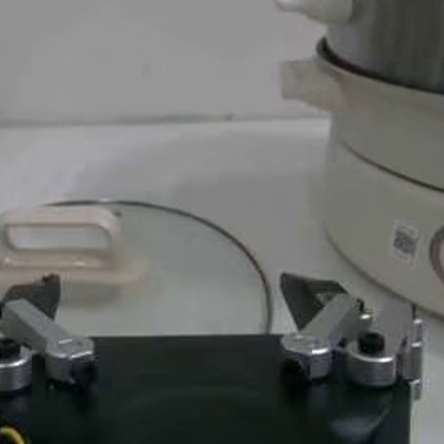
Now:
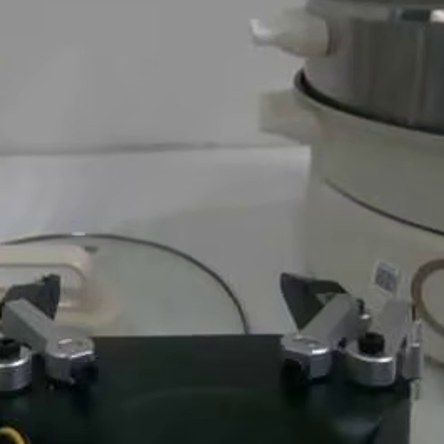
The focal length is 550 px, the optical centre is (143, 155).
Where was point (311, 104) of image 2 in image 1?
[333, 70]
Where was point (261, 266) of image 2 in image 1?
[281, 231]
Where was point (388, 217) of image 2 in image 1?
[408, 181]
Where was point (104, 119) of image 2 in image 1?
[123, 90]
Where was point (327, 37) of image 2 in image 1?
[352, 3]
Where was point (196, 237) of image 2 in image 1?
[215, 204]
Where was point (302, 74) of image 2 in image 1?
[325, 41]
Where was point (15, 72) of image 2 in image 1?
[36, 43]
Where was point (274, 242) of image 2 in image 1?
[293, 209]
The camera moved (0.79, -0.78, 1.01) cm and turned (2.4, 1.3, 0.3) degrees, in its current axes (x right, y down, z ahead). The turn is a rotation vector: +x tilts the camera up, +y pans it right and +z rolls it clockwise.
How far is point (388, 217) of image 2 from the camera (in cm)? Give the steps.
Same point in image 1: (408, 181)
Lens distortion: small
Corrected for the turn = (408, 181) rotated by (-2.4, -1.3, -0.3) degrees = (394, 202)
Shift in y = 202 − 217 = -15 px
Pixels from centre = 202 − 155 = 47 px
Depth = (focal length × move down − pixels from centre × move ahead) / shift = (550 × (-0.78) − 47 × 1.01) / (-15) = (-429 − 47.47) / (-15) = -476.47 / (-15) = 31.8 cm
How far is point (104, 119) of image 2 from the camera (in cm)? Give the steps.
Same point in image 1: (123, 90)
Lens distortion: small
Corrected for the turn = (123, 90) rotated by (-2.4, -1.3, -0.3) degrees = (110, 113)
Shift in x = 110 − 104 = 6 px, too small to triangulate
Estimated depth ≈ 72.1 cm
